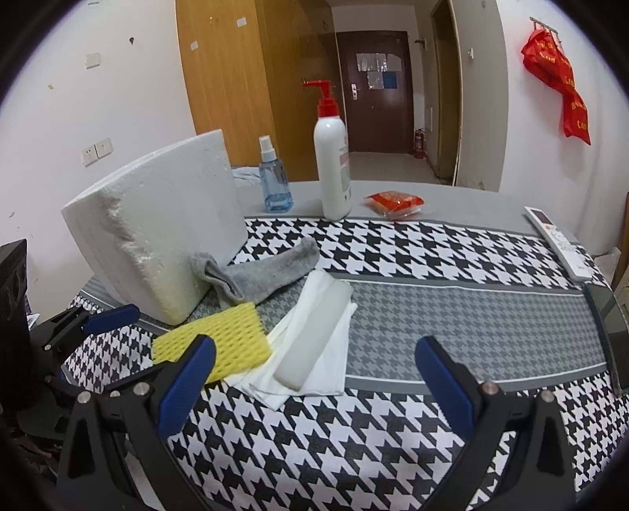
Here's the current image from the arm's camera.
How far is pixel column 426, row 446 from where the picture was taken? Report lengths in centimeters.

11.4 centimeters

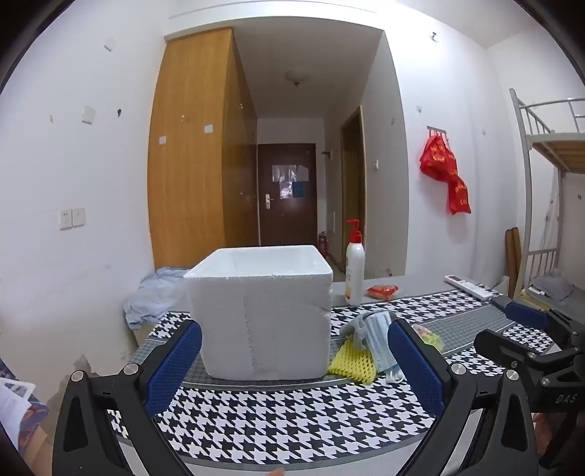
How far is pixel column 314, row 109 from where the picture was taken? Report lengths in centimeters.

317.5 centimeters

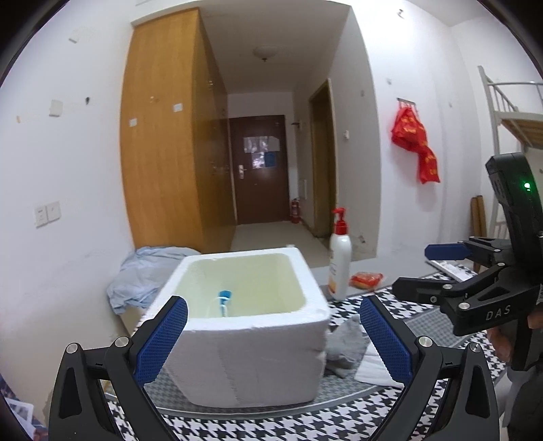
How far is pixel column 296, row 351 from where the picture was taken? Report lengths in centimeters.

17.2 centimeters

